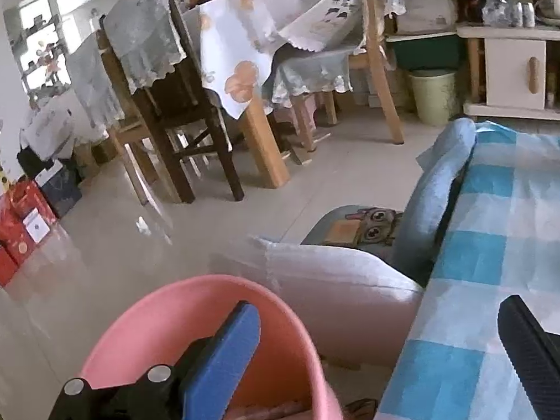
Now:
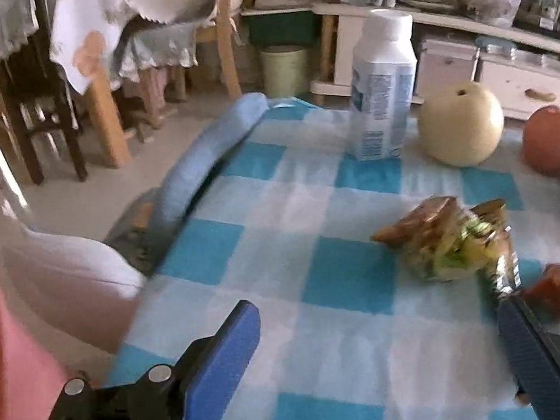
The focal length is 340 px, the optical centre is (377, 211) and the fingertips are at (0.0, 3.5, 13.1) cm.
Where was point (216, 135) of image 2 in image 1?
[452, 157]
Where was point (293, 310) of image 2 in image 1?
out of view
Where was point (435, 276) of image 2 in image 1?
out of view
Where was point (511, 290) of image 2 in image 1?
out of view
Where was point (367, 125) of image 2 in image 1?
out of view
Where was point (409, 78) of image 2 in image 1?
out of view
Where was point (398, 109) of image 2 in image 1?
out of view
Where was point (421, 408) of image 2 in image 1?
out of view
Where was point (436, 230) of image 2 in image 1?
out of view
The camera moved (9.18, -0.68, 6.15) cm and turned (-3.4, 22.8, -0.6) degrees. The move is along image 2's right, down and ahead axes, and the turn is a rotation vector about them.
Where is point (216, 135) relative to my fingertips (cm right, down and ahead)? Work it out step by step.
Match in image 1: (452, 157)
Lens distortion: too large to triangulate
Estimated depth ~ 30.1 cm
Right of the camera ~ -15.9 cm
Down from the camera ~ -7.5 cm
From the fingertips = (right, down, depth) - fingertips = (-15.9, -7.5, 30.1) - (0.0, 3.5, 13.1) = (-15.9, -11.0, 17.0) cm
Between the fingers? no
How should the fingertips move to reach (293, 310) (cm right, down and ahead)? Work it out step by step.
Match in image 1: out of view, so can't triangulate
Estimated depth ~ 19.0 cm
Right of the camera ~ -5.0 cm
Down from the camera ~ 5.8 cm
From the fingertips = (right, down, depth) - fingertips = (-5.0, 5.8, 19.0) - (0.0, 3.5, 13.1) = (-5.0, 2.3, 5.9) cm
Between the fingers? no
